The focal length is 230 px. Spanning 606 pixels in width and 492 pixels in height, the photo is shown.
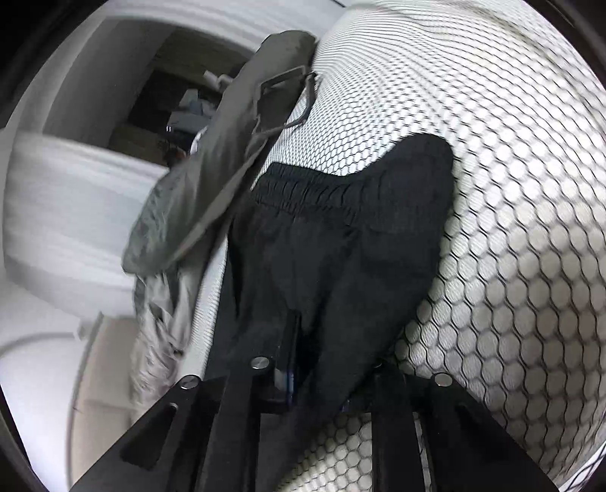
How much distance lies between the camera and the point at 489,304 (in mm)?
65

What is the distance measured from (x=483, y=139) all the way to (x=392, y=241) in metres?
0.07

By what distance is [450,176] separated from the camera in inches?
3.48

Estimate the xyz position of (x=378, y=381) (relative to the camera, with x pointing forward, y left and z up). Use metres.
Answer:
(0.078, -0.026, -0.049)

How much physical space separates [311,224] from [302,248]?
19 millimetres

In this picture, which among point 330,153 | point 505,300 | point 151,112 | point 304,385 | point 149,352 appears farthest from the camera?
point 151,112

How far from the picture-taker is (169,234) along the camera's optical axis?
1.596 feet

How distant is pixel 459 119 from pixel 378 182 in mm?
63

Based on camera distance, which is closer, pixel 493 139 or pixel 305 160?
pixel 493 139

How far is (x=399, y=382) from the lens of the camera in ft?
0.24

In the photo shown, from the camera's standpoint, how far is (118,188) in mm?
1159

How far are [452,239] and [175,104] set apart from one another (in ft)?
11.03

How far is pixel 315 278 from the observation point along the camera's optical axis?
0.14 metres

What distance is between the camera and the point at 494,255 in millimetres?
67

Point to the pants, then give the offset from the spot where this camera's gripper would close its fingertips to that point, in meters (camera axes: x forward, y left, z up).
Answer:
(341,242), offset (0.010, -0.018, 0.044)

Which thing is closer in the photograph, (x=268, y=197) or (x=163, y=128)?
(x=268, y=197)

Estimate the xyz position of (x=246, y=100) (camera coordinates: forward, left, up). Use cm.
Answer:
(35.7, 11.8, 29.0)

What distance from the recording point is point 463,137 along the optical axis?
87mm
